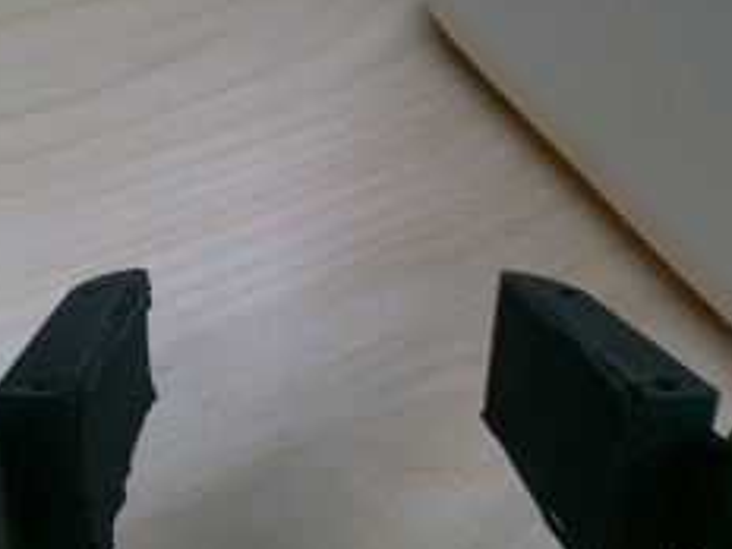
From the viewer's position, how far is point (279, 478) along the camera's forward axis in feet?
0.424

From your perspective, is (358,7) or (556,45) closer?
(556,45)

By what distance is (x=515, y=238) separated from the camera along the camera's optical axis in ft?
0.568

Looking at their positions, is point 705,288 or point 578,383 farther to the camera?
point 705,288

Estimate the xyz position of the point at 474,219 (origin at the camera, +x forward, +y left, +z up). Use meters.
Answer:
(0.174, -0.026, 0.013)

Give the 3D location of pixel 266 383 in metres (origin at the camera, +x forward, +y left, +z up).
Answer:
(0.139, 0.021, -0.022)

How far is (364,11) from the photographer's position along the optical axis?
21.0cm

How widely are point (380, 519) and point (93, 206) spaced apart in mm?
94

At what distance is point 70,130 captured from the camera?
16.4cm

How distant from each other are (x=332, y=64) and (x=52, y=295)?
10.2cm

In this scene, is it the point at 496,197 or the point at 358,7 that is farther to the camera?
the point at 358,7

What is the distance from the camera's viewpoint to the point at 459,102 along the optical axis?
19.5cm

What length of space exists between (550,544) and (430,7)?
14.2 cm

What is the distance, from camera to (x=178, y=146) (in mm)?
168

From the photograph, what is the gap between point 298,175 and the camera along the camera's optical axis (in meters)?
0.171

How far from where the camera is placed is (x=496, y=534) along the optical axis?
133 millimetres

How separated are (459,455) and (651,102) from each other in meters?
0.083
